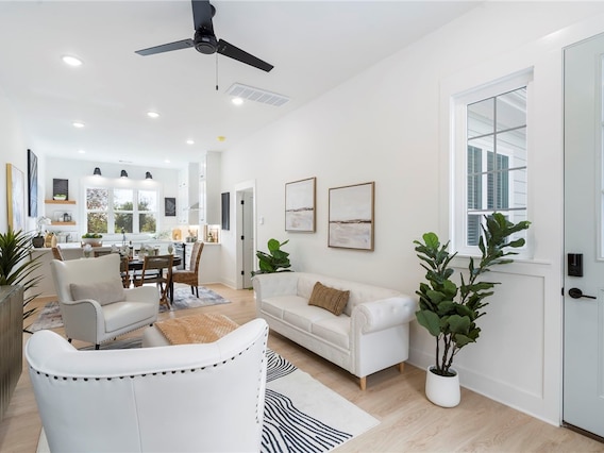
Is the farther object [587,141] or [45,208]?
[45,208]

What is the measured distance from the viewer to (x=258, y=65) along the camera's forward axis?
2611mm

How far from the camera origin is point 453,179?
2.66 m

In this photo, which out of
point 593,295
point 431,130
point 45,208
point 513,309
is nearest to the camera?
point 593,295

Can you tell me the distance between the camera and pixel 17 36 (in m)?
2.84

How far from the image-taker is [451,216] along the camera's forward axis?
2650 mm

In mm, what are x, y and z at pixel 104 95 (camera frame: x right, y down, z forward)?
(-2572, -1713, 4089)

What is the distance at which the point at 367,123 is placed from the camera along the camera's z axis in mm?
3480

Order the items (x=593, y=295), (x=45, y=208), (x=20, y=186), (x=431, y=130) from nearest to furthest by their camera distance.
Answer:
(x=593, y=295)
(x=431, y=130)
(x=20, y=186)
(x=45, y=208)

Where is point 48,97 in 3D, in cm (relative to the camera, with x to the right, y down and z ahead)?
(-337, -172, 417)

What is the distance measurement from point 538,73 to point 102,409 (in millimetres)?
3040

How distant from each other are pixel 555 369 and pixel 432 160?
1796 millimetres

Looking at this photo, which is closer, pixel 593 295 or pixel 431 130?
pixel 593 295

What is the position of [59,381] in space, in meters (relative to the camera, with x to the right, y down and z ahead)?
(-0.78, 0.50, 1.01)

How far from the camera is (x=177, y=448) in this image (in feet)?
3.49

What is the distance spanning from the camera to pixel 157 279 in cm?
512

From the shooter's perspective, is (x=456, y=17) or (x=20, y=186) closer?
(x=456, y=17)

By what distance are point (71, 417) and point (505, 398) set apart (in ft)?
8.83

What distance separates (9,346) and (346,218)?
124 inches

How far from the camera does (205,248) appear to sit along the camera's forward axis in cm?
699

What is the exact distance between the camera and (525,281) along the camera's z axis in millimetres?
2204

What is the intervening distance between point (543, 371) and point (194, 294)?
529 centimetres

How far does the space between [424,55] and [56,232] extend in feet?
30.2
